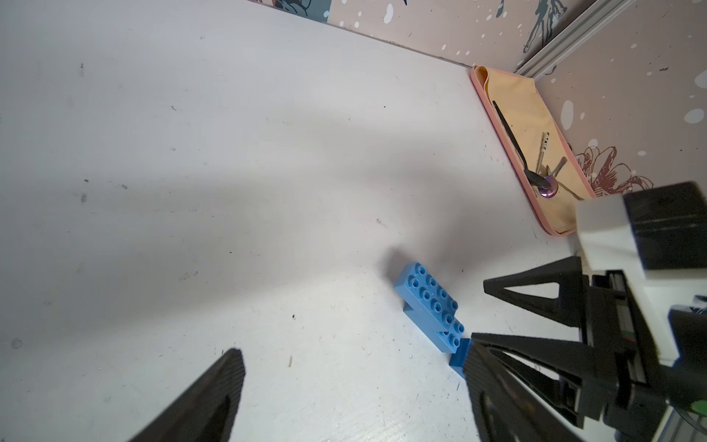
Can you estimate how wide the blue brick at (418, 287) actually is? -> About 3.6 cm.
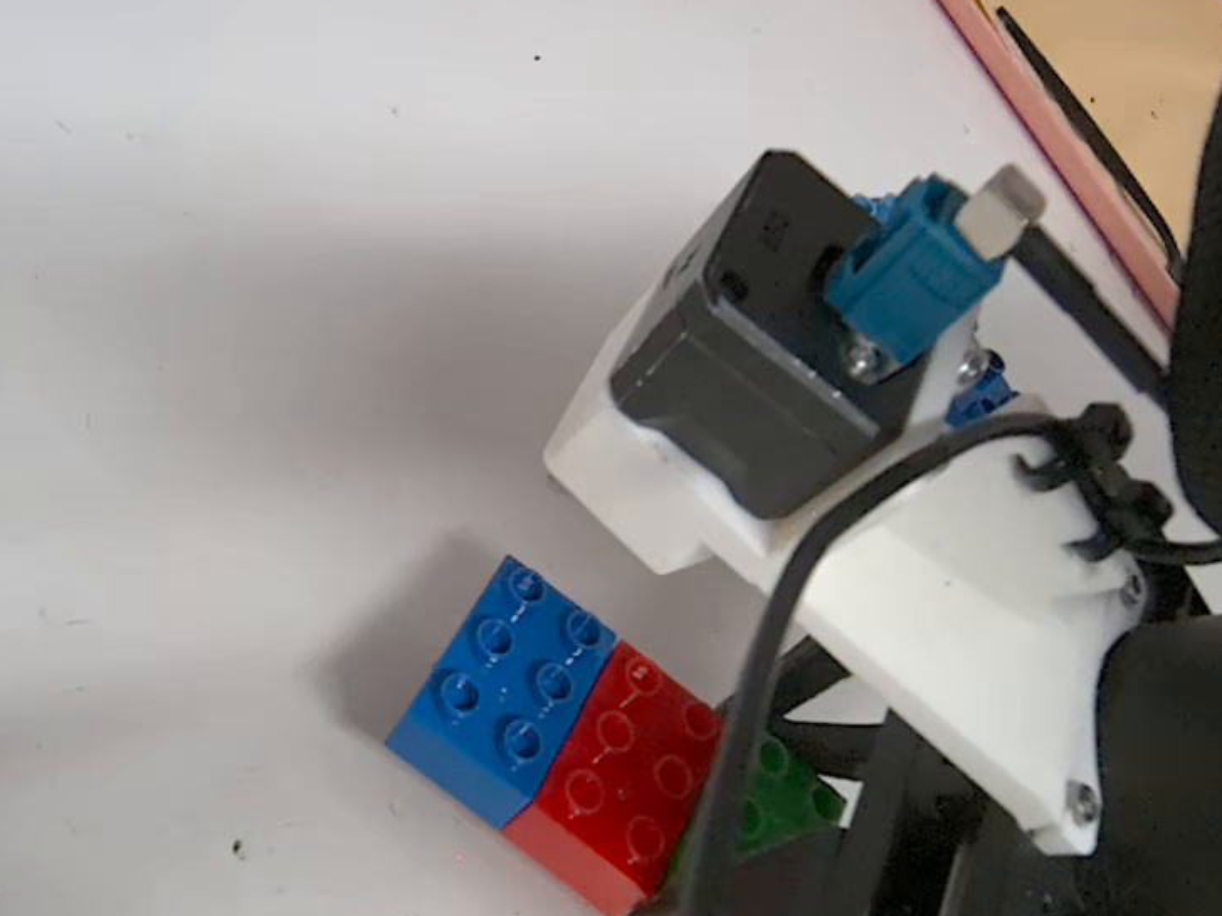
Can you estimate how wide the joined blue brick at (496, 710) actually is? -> About 3.3 cm.
